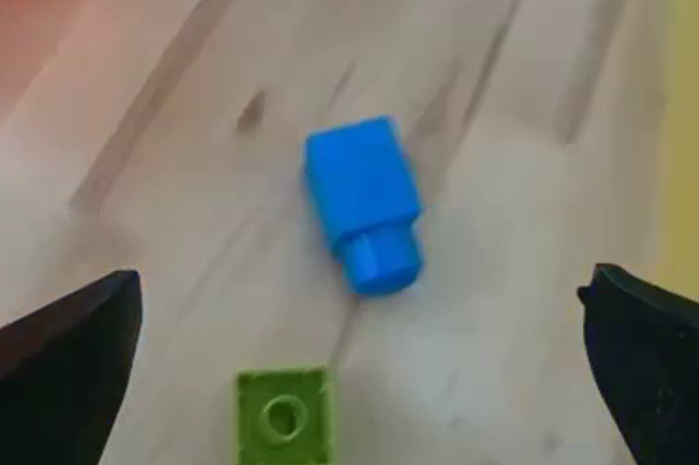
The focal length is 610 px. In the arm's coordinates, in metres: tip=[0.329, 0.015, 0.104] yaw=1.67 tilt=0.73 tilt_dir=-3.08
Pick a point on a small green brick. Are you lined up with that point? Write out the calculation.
Small green brick: pixel (285, 419)
Spot straight below the gripper: (322, 360)
Error right in the picture: about -0.014 m
Error up in the picture: about -0.020 m
Picture right, in the arm's axes = (cos(yaw), sin(yaw)) = (cos(1.67), sin(1.67)) = (-0.099, 0.995)
Picture up, in the arm's axes = (-sin(yaw), cos(yaw)) = (-0.995, -0.099)
Move = error right * picture right + error up * picture up = -0.014 * (-0.099, 0.995) + (-0.020) * (-0.995, -0.099) = (0.021, -0.012) m
New position = tip + move = (0.329, 0.015) + (0.021, -0.012) = (0.350, 0.003) m
Distance to move = sqrt(0.021^2 + (-0.012)^2) = 0.024 m
Lined up (within 0.02 m)? 0.024 >= 0.02, so no
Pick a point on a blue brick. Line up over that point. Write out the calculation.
Blue brick: pixel (363, 206)
Spot straight below the gripper: (322, 360)
Error right in the picture: about 0.013 m
Error up in the picture: about 0.048 m
Picture right, in the arm's axes = (cos(yaw), sin(yaw)) = (cos(1.67), sin(1.67)) = (-0.099, 0.995)
Picture up, in the arm's axes = (-sin(yaw), cos(yaw)) = (-0.995, -0.099)
Move = error right * picture right + error up * picture up = 0.013 * (-0.099, 0.995) + 0.048 * (-0.995, -0.099) = (-0.049, 0.008) m
New position = tip + move = (0.329, 0.015) + (-0.049, 0.008) = (0.280, 0.023) m
Distance to move = sqrt((-0.049)^2 + 0.008^2) = 0.050 m
Lined up before moving (within 0.02 m)? 0.050 >= 0.02, so no
